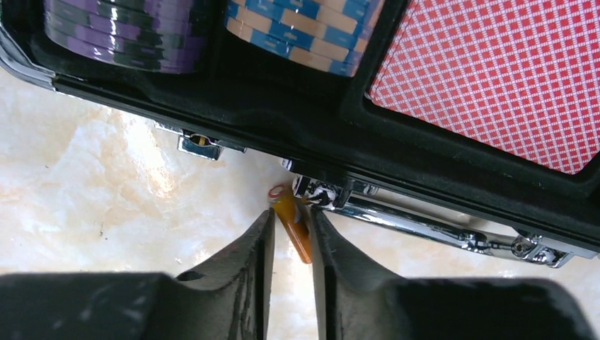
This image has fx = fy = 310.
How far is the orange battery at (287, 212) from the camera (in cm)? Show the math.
True size ≈ 4.3 cm
Opposite edges: (275, 185), (309, 263)
Apparent size = √((309 - 275)² + (263 - 185)²) = 85 px
Distance from the camera = focal length · true size / apparent size = 310 · 4.3 / 85 = 15.7 cm
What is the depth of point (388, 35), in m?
0.09
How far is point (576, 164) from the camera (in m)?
0.11
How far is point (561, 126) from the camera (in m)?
0.11
